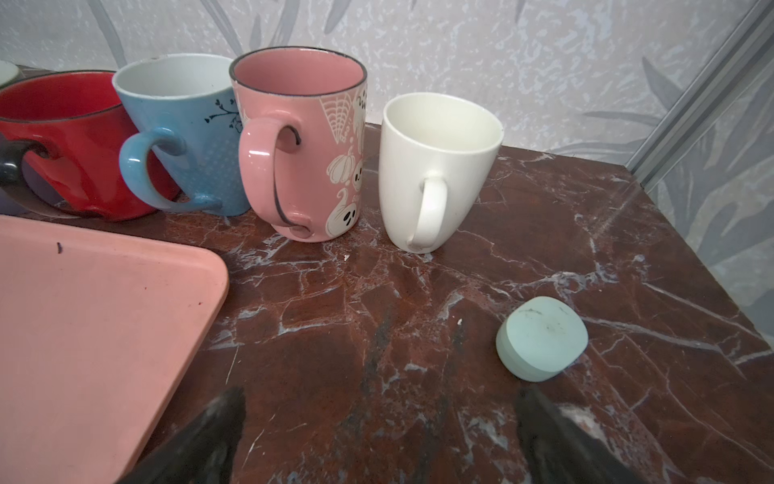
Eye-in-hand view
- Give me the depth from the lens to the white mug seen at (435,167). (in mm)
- 163 millimeters from the camera.
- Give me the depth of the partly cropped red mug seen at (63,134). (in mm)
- 176 millimeters from the camera.
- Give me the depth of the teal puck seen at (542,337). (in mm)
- 171 millimeters from the camera.
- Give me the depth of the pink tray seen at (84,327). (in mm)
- 173 millimeters from the camera.
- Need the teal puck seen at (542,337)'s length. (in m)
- close to 0.060 meters
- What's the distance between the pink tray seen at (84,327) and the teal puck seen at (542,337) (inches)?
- My estimate is 11.4 inches.
